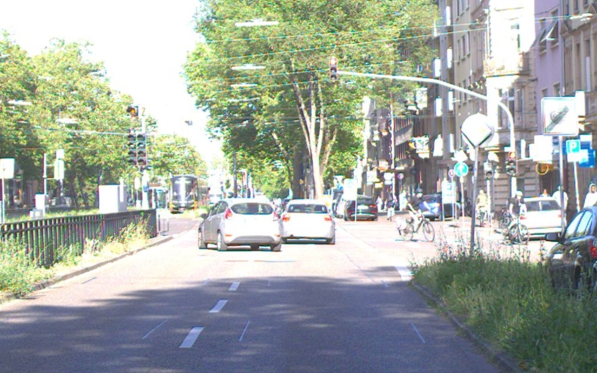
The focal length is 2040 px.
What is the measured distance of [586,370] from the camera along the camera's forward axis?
14803mm

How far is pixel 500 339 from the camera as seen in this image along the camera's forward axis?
825 inches

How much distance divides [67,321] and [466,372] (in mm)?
7542

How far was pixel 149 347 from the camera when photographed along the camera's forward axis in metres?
20.6

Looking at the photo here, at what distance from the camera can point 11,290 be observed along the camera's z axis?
27.5m

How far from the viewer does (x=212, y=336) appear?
73.2 feet

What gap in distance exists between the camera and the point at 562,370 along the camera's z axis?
52.6 ft

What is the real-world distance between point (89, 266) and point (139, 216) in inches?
601

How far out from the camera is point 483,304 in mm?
24186

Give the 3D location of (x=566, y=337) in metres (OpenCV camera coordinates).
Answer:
(2.19, 1.23, 16.66)

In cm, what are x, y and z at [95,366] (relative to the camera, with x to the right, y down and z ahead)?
(-181, 159, 1817)

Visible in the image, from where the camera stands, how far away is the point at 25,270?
95.3 ft

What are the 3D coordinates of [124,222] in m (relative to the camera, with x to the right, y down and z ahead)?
(-4.22, 0.86, 49.77)

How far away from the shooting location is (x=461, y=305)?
27046mm
